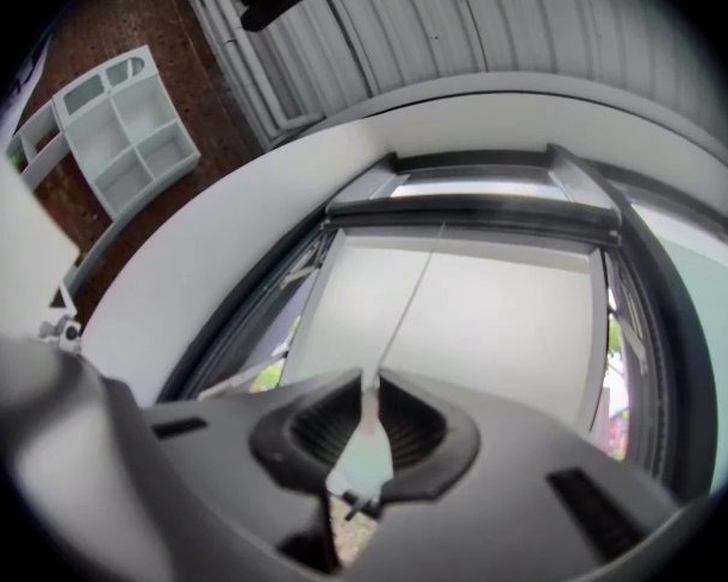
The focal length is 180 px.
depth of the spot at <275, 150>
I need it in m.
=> 0.435 m
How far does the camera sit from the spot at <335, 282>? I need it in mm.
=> 618 mm
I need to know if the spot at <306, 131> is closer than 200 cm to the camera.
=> yes
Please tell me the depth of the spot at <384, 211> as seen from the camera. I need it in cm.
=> 48.6 cm
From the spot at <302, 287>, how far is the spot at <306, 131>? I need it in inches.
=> 56.6 in
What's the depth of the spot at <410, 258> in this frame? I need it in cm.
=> 51.3 cm
